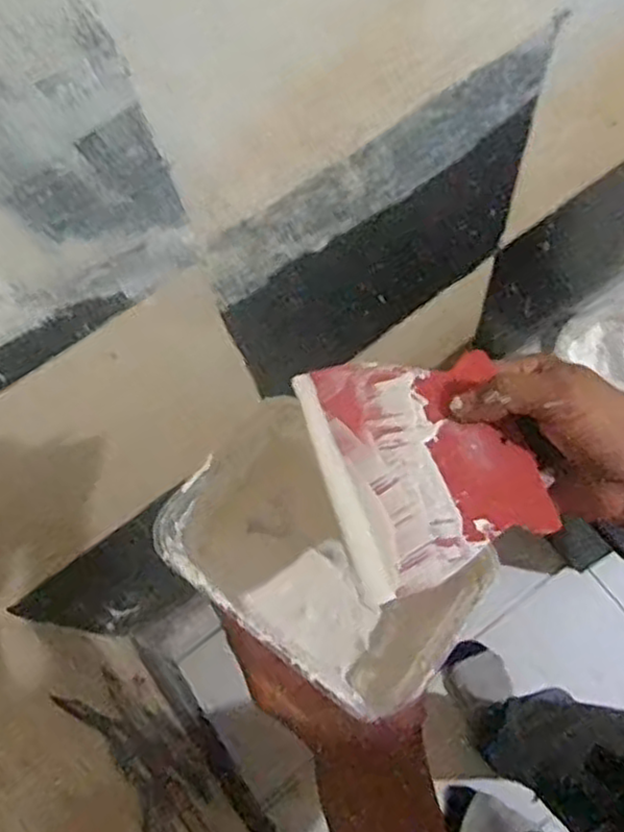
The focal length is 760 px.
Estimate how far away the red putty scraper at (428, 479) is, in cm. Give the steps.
Opposite edges: (350, 362), (435, 586)
Real size ≈ 12.2 cm
Size in pixels = √((435 - 350)² + (586 - 362)²) = 240 px
Distance = focal length · real size / size in pixels = 760 · 12.2 / 240 = 38.6 cm
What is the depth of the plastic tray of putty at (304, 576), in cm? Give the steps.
Opposite edges: (199, 469), (448, 657)
Real size ≈ 18.0 cm
Size in pixels = √((448 - 199)² + (657 - 469)²) = 312 px
Distance = focal length · real size / size in pixels = 760 · 18.0 / 312 = 43.8 cm
